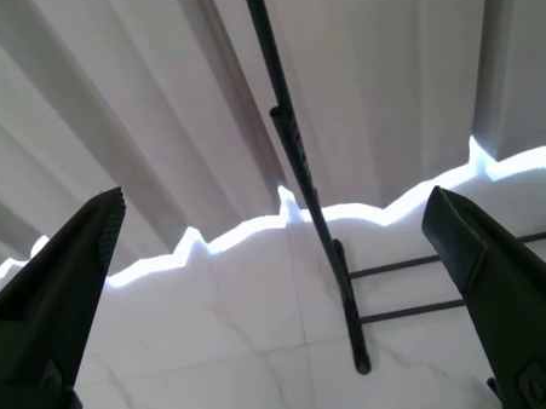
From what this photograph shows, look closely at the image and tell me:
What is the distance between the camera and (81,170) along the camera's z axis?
42.43 inches

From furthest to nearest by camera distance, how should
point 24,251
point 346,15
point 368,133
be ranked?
point 24,251 > point 368,133 > point 346,15

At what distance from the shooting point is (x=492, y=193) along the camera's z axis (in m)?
1.209

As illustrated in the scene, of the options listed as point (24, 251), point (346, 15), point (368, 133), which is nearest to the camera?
point (346, 15)

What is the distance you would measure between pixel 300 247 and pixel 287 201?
16.9cm

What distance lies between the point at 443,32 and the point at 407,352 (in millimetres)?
774

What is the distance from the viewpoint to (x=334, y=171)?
1.220m

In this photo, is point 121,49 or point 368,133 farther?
point 368,133

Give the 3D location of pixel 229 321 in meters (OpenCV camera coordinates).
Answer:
(-0.134, 0.352, 1.167)

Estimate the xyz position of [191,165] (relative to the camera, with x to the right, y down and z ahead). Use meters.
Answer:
(-0.242, -0.115, 1.146)

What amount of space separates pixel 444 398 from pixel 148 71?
104.3cm

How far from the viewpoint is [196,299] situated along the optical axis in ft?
4.038

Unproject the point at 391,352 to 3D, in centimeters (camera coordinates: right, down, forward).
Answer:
(30.2, 38.3, 102.9)

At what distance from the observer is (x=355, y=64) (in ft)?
3.090

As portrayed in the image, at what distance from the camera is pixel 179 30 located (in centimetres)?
86.1

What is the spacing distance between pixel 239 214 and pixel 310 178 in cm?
64.1

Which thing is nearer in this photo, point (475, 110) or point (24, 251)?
point (475, 110)

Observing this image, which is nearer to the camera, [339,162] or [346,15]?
[346,15]

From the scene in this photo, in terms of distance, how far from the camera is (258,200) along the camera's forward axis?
129.1cm

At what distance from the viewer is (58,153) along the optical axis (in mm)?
1018

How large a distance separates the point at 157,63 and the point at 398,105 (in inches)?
24.12

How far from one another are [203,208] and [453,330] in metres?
0.795

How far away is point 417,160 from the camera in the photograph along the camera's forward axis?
1198mm
